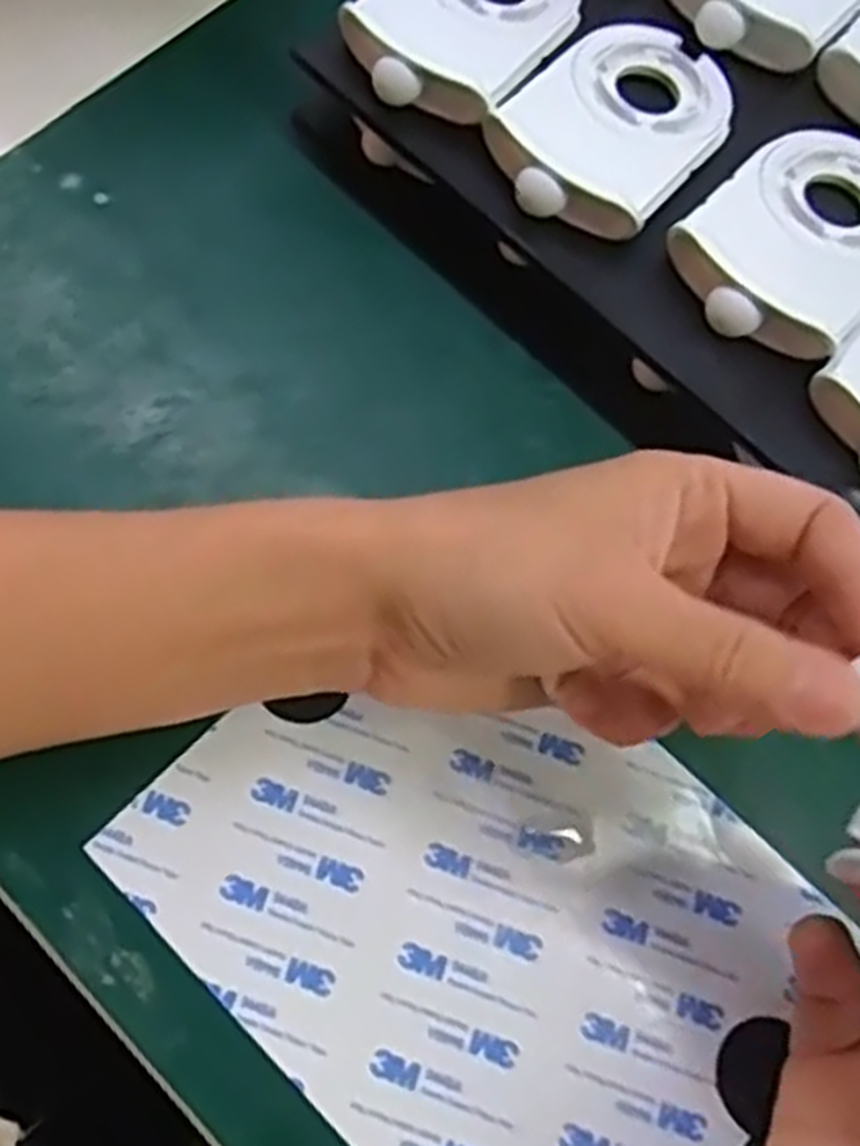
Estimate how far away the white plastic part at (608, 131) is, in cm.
34.7
